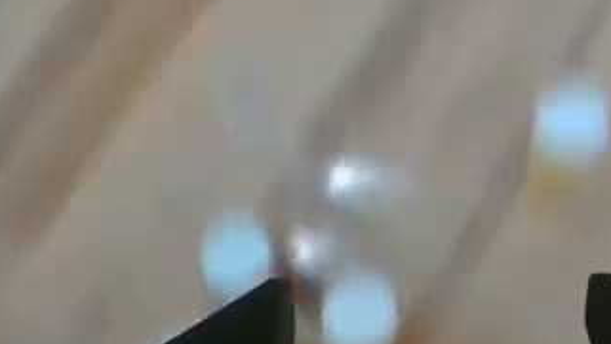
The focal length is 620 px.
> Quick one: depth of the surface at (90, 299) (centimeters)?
~31.0 cm
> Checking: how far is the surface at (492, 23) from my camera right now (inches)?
~11.9 in
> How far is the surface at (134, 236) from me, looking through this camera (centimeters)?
~31.4 cm
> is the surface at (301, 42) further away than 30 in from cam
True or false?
false
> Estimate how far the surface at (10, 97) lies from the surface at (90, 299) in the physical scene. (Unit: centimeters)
~12.6 cm
